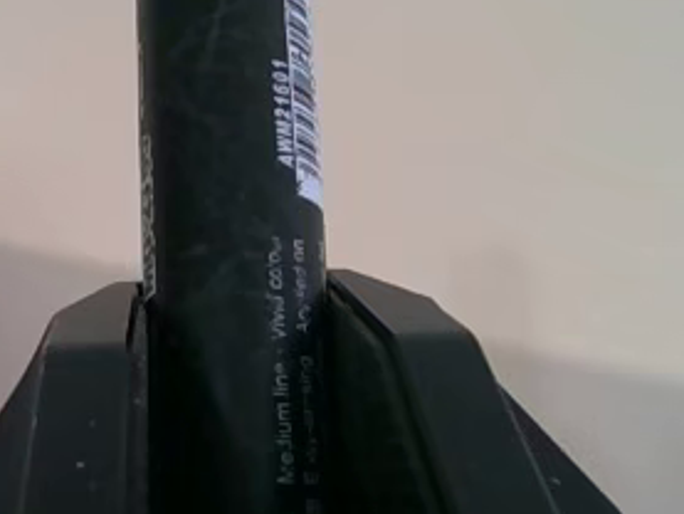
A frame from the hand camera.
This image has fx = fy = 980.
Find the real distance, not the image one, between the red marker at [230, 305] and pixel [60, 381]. 1.8 centimetres or so.
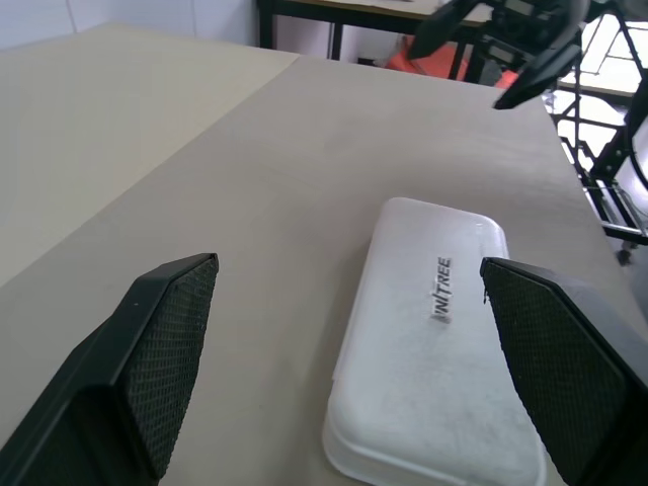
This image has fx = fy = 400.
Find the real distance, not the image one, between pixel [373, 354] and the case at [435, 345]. 3.1 centimetres or so.
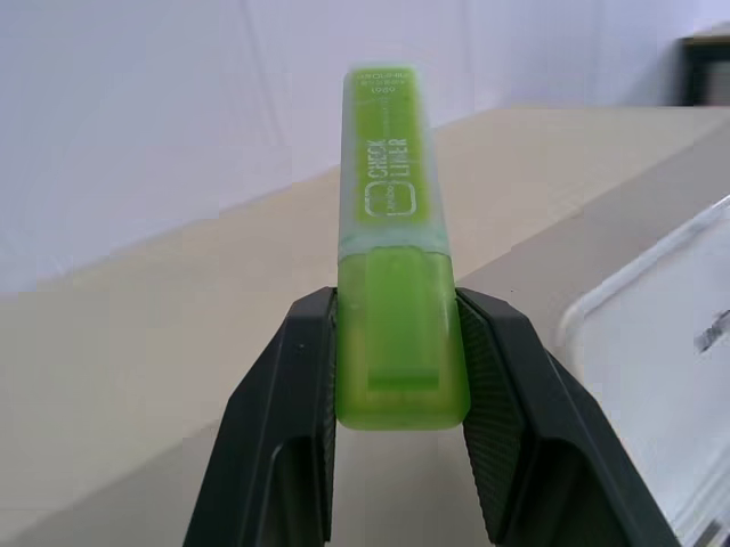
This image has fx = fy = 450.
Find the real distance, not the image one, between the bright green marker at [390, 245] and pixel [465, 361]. 2.9 centimetres or so.
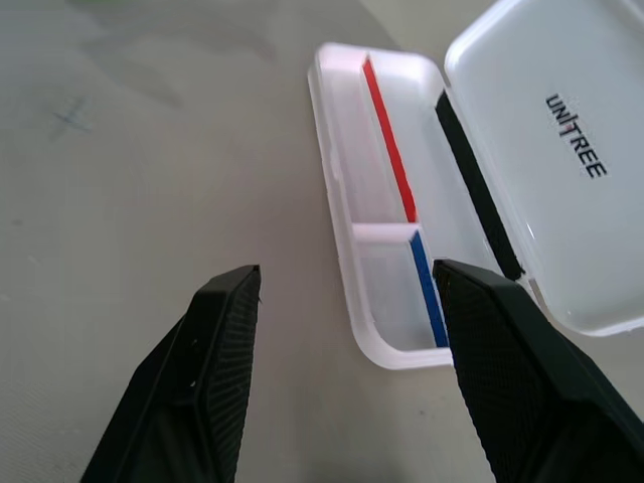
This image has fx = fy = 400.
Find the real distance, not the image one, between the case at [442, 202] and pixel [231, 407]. 21.0 centimetres or so.
